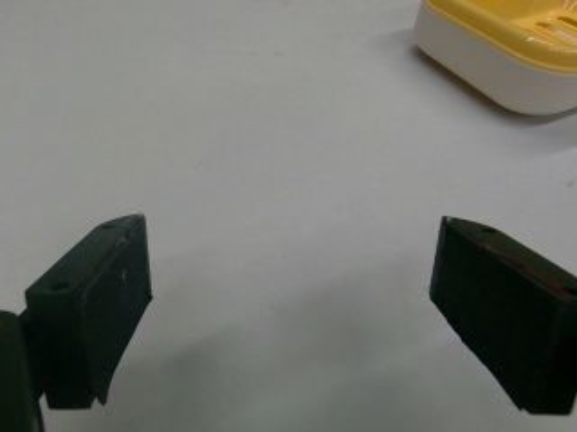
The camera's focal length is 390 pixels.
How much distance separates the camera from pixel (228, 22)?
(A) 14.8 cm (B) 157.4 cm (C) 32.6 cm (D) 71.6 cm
C
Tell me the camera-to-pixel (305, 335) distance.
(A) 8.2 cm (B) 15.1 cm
B
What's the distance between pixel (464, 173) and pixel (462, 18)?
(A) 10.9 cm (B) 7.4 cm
A
